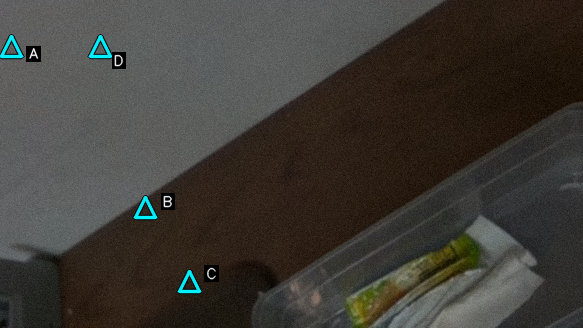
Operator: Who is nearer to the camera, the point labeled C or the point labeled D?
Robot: point labeled D
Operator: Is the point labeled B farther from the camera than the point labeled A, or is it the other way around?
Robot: point labeled B
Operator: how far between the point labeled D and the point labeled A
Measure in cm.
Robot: 7.7
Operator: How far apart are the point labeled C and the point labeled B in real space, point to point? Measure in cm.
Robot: 14.4
